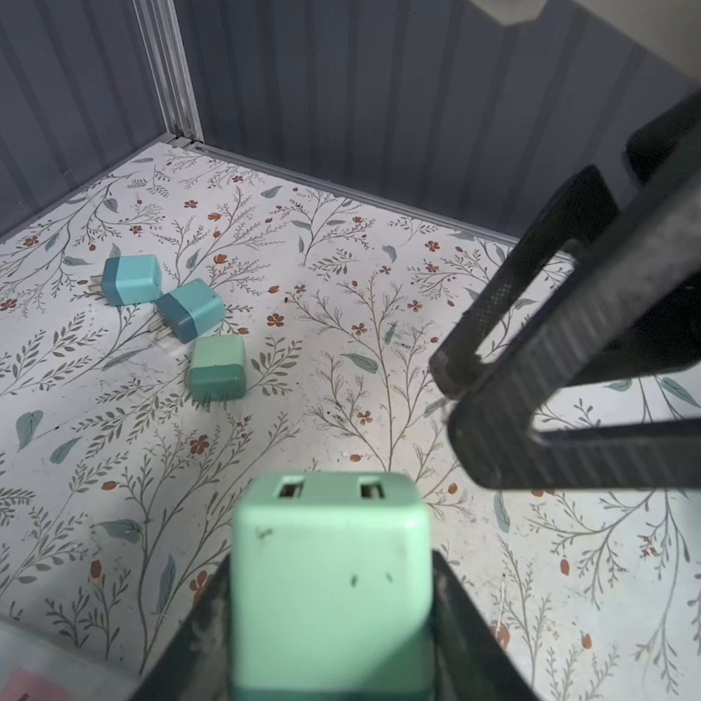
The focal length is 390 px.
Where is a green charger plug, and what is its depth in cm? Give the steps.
Location: (332, 534)
Opposite edges: (231, 587), (432, 586)
Apparent size = sqrt((432 - 231)^2 + (587 - 586)^2) = 201 px
Actual size ≈ 3.9 cm
Depth = focal length * actual size / apparent size = 390 * 3.9 / 201 = 7.6 cm
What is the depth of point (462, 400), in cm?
8.4
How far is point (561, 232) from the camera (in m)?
0.13
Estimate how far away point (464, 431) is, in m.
0.08
